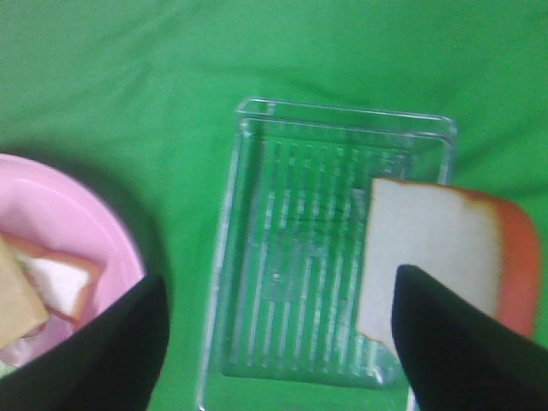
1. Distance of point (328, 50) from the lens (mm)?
~305 millimeters
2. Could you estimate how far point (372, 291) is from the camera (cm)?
~27.9 centimeters
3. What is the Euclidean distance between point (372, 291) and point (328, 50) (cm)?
~16.9 centimeters
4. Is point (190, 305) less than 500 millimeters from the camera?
yes
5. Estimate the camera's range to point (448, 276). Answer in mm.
~204 millimeters
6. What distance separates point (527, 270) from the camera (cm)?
~17.9 centimeters
